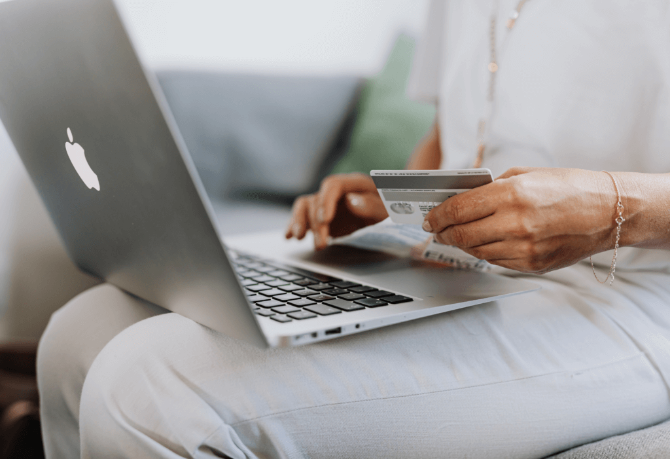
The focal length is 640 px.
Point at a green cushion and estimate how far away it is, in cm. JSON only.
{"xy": [387, 118], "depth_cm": 116.2}
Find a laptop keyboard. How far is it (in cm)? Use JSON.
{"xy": [304, 291], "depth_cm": 45.0}
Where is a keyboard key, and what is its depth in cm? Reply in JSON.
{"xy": [307, 274], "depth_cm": 51.4}
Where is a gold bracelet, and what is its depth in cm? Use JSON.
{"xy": [618, 235], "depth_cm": 44.0}
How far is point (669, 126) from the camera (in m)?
0.50
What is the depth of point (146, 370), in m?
0.39
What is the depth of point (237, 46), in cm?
123.9
